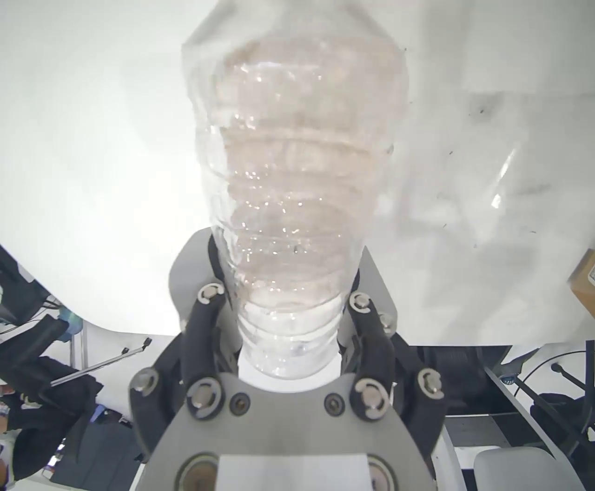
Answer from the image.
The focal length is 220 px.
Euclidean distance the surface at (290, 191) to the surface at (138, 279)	7.3 inches
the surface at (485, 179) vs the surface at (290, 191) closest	The surface at (290, 191)
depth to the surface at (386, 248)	5.2 inches
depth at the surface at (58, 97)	4.1 inches
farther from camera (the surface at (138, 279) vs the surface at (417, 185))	The surface at (138, 279)
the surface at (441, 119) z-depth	3.5 inches
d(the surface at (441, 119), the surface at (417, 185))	1.2 inches
